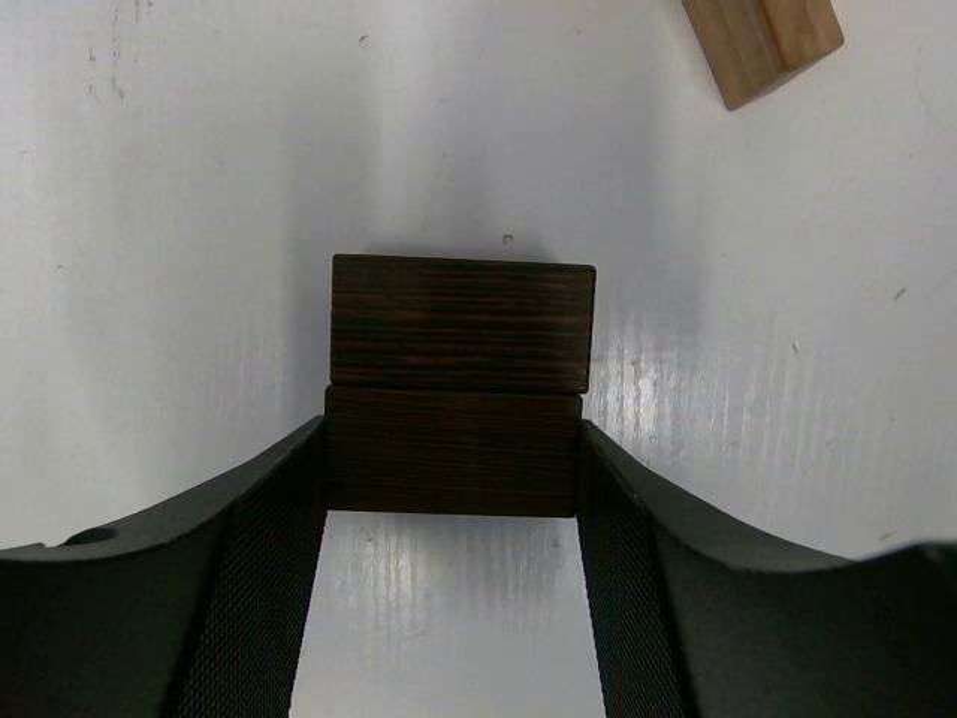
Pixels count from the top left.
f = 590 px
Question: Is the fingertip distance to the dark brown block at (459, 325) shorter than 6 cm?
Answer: Yep.

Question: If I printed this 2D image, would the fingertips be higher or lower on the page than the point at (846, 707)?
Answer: Higher.

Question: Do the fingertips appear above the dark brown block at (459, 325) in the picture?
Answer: Nope.

